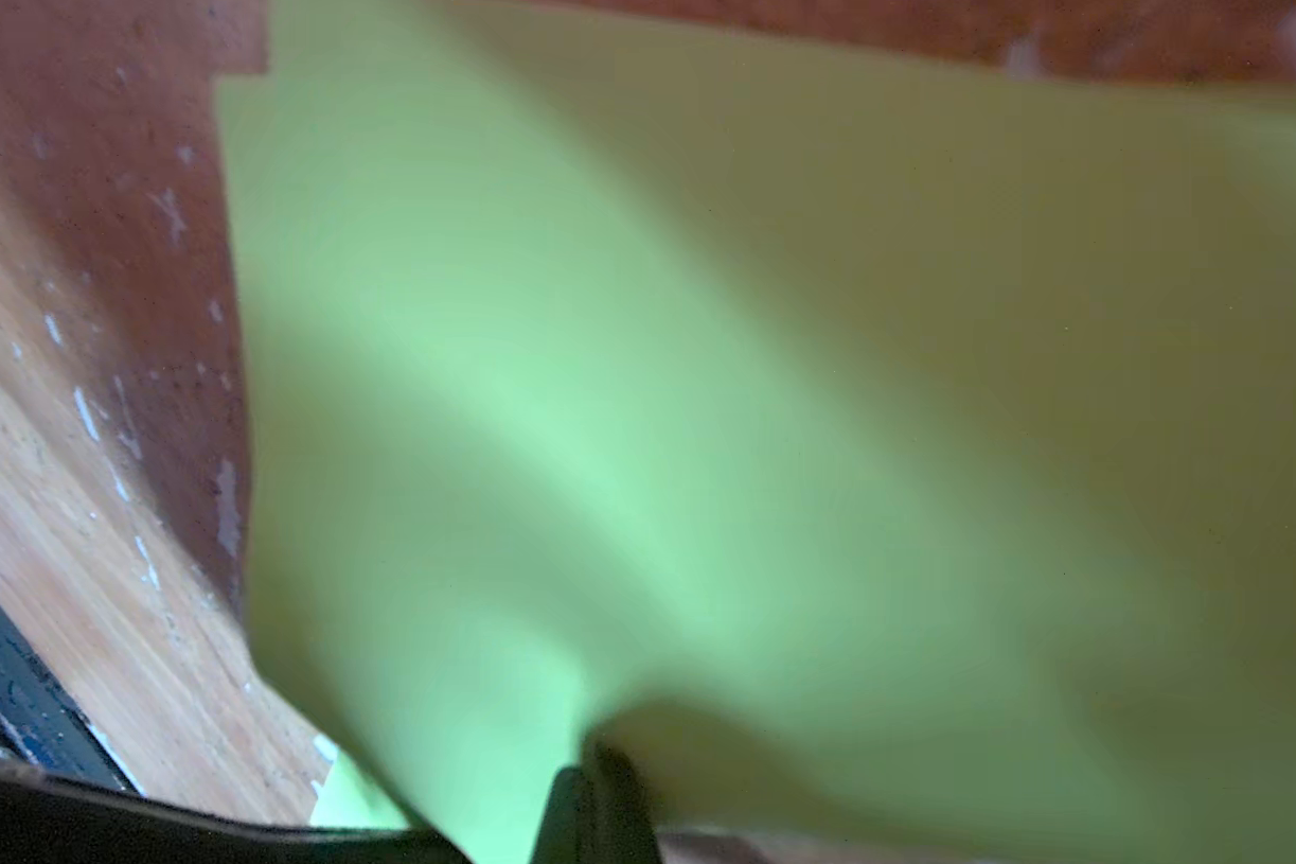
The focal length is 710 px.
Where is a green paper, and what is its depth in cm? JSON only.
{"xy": [1219, 480], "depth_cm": 5.1}
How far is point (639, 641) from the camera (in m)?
0.08
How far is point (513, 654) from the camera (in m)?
0.10
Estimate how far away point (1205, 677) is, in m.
0.06
